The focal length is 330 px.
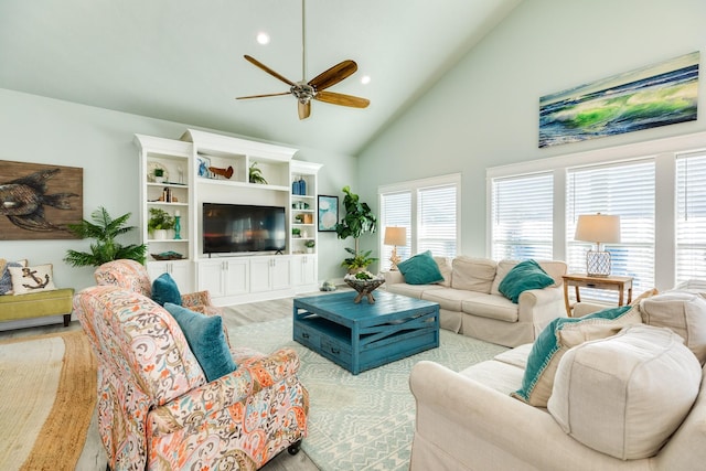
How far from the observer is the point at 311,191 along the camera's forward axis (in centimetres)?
658

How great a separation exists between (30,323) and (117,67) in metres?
3.42

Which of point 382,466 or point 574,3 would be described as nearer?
point 382,466

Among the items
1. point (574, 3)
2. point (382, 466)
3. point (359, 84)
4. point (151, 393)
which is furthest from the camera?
point (359, 84)

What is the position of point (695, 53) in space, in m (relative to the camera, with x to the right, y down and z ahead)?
(3.42, -1.82, 3.28)

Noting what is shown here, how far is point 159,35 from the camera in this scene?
152 inches

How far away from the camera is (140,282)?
2664 millimetres

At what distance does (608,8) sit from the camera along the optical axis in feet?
12.4

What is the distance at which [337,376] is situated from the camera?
8.91ft

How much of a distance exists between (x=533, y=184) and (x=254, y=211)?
14.2 feet

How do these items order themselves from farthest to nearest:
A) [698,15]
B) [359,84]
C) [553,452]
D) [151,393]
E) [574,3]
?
[359,84] > [574,3] > [698,15] > [151,393] > [553,452]

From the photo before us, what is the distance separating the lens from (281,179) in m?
6.23

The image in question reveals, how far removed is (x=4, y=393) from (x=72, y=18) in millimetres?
3647

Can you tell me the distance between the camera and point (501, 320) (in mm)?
3447

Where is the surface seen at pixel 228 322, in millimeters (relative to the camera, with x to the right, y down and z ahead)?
(-1623, 1140, 4301)

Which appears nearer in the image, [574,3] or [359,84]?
[574,3]

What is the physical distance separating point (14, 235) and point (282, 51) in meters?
4.14

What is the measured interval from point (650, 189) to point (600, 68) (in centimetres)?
152

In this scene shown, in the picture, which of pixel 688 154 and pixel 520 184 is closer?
pixel 688 154

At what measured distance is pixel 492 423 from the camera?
1.10 m

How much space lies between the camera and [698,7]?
10.7 feet

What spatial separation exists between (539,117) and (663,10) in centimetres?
144

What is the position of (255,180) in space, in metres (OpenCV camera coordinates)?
(-1.70, -0.96, 5.71)
